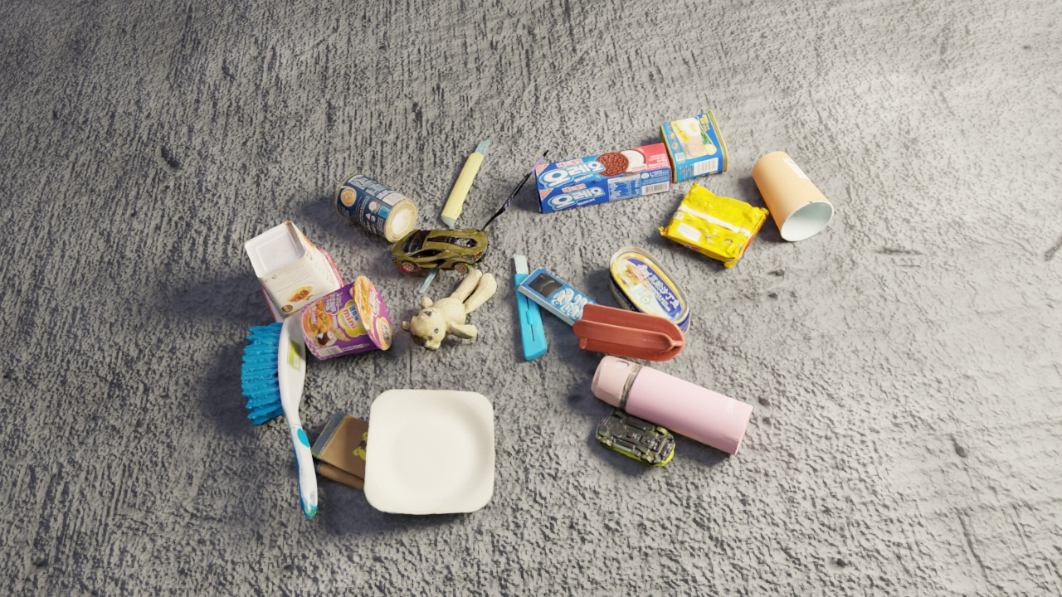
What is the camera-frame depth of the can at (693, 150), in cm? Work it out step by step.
Edges: (687, 117), (702, 176)
True span parallel to the image plane ≈ 9.4 cm
Span in pixels = √((702 − 687)² + (176 − 117)²) = 61 px
Focal length ≈ 760 px
Distance = focal length × true span / span in pixels = 760 × 9.4 / 61 = 117.1 cm
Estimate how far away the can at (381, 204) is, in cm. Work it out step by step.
Edges: (337, 187), (414, 228)
True span parallel to the image plane ≈ 13.8 cm
Span in pixels = √((414 − 337)² + (228 − 187)²) = 87 px
Distance = focal length × true span / span in pixels = 760 × 13.8 / 87 = 120.6 cm
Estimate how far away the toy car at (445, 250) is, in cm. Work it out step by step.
Edges: (391, 250), (486, 250)
True span parallel to the image plane ≈ 14.1 cm
Span in pixels = 486 − 391 = 95 px
Distance = focal length × true span / span in pixels = 760 × 14.1 / 95 = 112.8 cm
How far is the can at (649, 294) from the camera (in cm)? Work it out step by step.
Edges: (617, 251), (685, 332)
True span parallel to the image plane ≈ 14.8 cm
Span in pixels = √((685 − 617)² + (332 − 251)²) = 106 px
Distance = focal length × true span / span in pixels = 760 × 14.8 / 106 = 106.1 cm
